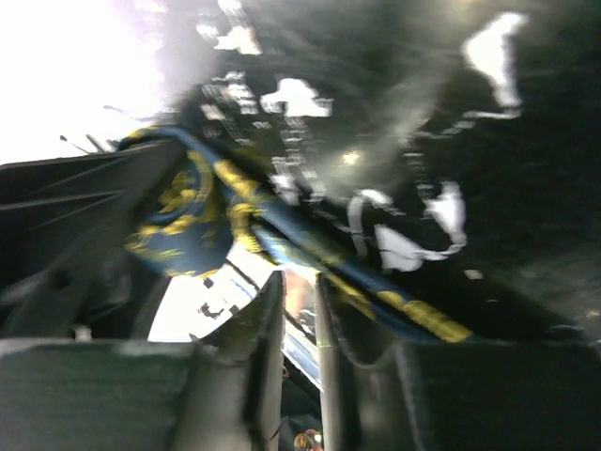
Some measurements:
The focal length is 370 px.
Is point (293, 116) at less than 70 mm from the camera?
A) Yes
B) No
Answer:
B)
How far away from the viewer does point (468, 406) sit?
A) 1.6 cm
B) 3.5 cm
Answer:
B)
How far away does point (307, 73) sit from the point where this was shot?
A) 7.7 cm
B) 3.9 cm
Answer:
A)
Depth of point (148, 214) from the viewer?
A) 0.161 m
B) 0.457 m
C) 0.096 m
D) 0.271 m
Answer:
A)
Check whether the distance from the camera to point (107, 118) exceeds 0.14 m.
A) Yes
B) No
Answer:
A)
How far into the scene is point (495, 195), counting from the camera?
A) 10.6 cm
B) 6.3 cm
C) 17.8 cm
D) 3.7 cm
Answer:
B)
